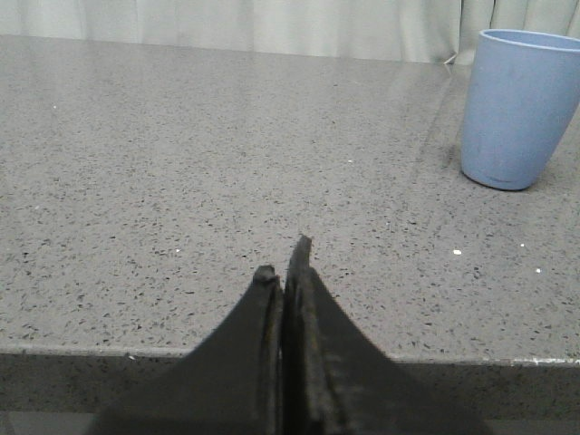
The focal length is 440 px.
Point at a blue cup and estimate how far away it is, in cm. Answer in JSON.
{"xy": [518, 108], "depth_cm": 30.3}
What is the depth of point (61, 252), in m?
0.239
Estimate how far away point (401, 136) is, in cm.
43.6
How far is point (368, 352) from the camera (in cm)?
7.8
